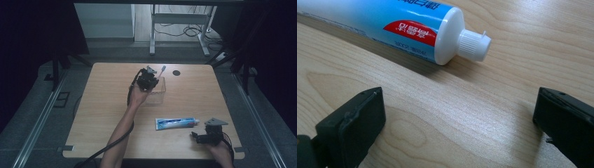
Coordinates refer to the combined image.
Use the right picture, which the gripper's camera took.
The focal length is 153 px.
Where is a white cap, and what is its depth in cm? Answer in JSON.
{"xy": [473, 43], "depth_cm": 9.1}
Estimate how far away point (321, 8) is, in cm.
11.3
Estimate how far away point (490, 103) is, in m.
0.10
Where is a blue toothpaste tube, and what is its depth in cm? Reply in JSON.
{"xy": [399, 26], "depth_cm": 9.4}
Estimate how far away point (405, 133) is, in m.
0.09
